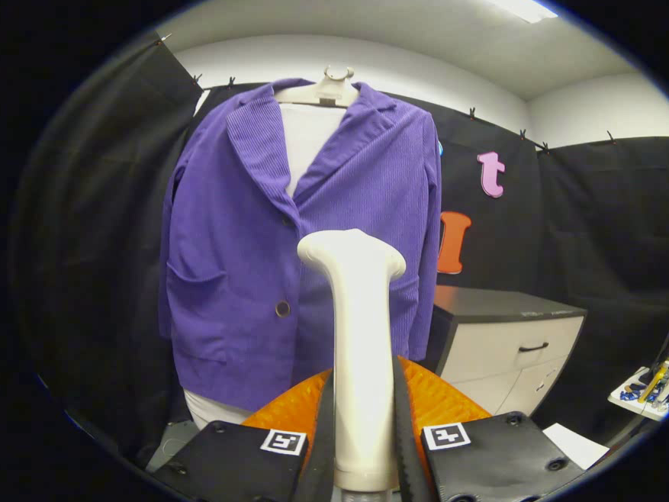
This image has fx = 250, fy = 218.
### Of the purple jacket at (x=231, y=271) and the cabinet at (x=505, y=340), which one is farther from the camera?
The cabinet.

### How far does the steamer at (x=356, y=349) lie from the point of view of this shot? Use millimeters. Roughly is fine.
112 mm.

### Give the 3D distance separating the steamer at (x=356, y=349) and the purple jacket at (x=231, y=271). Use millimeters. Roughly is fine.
252 mm.

